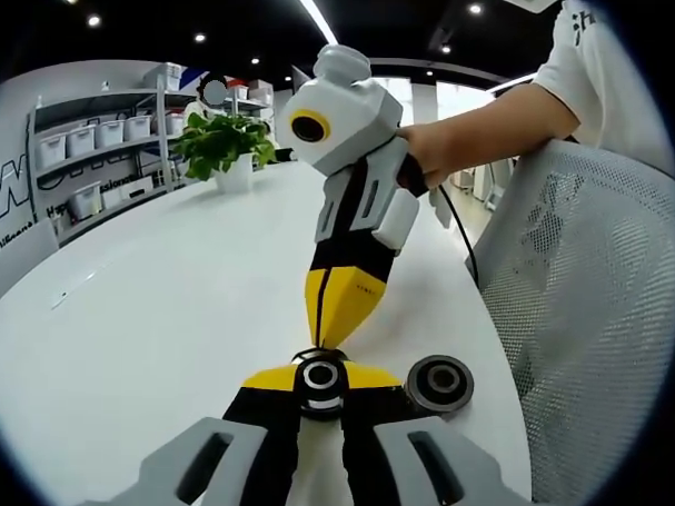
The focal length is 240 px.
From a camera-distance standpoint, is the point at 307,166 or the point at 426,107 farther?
the point at 426,107

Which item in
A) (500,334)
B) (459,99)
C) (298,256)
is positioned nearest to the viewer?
(500,334)

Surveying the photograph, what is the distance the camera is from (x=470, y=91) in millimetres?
3789

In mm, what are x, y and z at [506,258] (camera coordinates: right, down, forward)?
(182, 5, 205)

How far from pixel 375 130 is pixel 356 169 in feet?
0.120

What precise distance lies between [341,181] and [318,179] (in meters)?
0.670

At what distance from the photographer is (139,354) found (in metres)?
0.137

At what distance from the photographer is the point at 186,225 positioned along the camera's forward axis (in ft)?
1.463

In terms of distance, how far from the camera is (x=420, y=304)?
202 mm

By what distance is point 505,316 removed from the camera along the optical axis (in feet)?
0.575

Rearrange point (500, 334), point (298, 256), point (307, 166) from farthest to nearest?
1. point (307, 166)
2. point (298, 256)
3. point (500, 334)

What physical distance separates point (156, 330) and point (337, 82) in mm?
254

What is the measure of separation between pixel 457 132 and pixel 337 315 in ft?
0.641

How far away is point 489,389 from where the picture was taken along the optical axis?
0.371 feet

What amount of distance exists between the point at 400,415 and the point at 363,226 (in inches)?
3.79

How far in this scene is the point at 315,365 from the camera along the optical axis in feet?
0.407

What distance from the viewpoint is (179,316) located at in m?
0.187

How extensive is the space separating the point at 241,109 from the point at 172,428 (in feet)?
14.637

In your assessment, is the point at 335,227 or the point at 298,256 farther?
the point at 298,256

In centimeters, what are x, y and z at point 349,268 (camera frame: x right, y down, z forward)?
(0.6, 0.8, 12.4)

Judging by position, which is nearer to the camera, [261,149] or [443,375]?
[443,375]

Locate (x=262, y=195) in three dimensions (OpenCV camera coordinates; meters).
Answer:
(-0.211, -0.166, 0.635)

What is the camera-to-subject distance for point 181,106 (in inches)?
84.00
